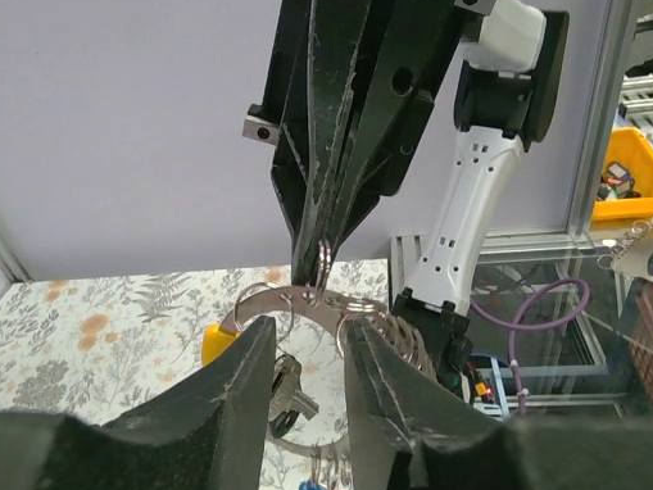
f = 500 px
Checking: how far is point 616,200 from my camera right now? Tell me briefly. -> The depth is 31.6 inches.
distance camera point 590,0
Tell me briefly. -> 24.6 inches.
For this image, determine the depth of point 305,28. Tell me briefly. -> Looks like 7.6 inches.
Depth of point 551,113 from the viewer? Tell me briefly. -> Maybe 20.7 inches.
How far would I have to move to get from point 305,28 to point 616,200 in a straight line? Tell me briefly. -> approx 30.4 inches
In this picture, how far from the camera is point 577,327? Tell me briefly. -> Point 577,327 sits about 26.1 inches away.
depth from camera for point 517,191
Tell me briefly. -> 31.2 inches or so.
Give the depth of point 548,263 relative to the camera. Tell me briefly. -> Approximately 31.0 inches.
